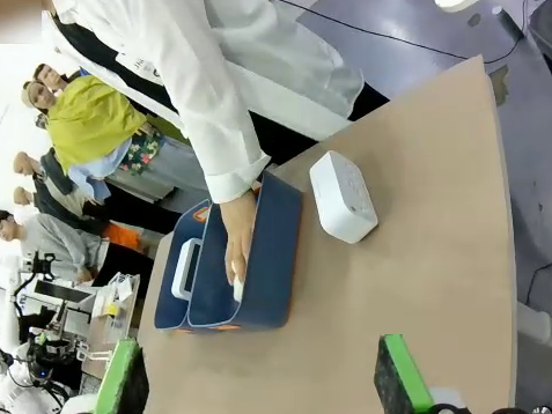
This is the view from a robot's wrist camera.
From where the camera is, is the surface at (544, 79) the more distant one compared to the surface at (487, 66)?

No

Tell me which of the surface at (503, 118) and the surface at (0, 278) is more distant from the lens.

surface at (0, 278)

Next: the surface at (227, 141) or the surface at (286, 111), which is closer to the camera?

surface at (227, 141)

